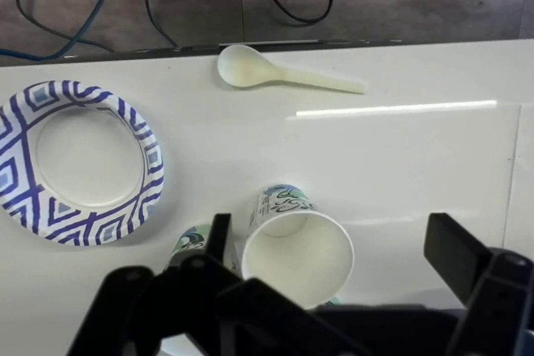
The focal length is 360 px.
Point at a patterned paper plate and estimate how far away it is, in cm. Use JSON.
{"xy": [74, 164], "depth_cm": 35.4}
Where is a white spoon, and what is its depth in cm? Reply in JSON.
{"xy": [246, 69], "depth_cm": 33.9}
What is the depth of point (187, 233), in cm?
36.9
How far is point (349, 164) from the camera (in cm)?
38.1
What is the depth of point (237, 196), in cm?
38.1
